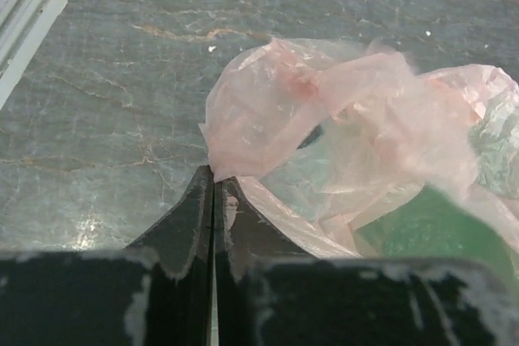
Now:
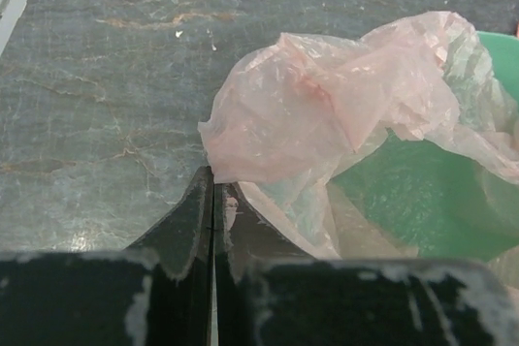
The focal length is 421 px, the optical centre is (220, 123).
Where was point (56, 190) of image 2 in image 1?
[73, 190]
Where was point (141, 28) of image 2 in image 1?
[175, 38]
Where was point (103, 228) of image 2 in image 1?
[113, 233]
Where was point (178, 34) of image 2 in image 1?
[210, 49]
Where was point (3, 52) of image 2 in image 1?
[39, 47]
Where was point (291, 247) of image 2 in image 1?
on the gripper
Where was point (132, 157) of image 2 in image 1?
[150, 166]
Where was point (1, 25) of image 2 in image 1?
[40, 20]
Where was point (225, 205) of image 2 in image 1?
on the gripper
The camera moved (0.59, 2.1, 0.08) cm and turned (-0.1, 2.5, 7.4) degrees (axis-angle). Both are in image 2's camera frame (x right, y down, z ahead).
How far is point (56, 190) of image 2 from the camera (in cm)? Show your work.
Match in image 1: (73, 190)
Lens distortion: small
Without the rotation = (73, 190) rotated by (0.1, -2.5, -7.4) degrees = (62, 210)
Disparity in y = 210 - 190 = 20 px
Pixels from centre = 210 - 123 = 87 px
Depth = (focal length * move down - pixels from centre * move ahead) / disparity = (421 * 2.1 - 87 * 0.08) / 20 = (884.1 - 6.96) / 20 = 877.14 / 20 = 43.9 cm
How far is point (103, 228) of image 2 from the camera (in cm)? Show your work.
Match in image 1: (113, 233)
Lens distortion: small
Without the rotation = (113, 233) rotated by (0.1, -2.5, -7.4) degrees = (109, 248)
Disparity in y = 248 - 228 = 20 px
Pixels from centre = 248 - 123 = 125 px
Depth = (focal length * move down - pixels from centre * move ahead) / disparity = (421 * 2.1 - 125 * 0.08) / 20 = (884.1 - 10) / 20 = 874.1 / 20 = 43.7 cm
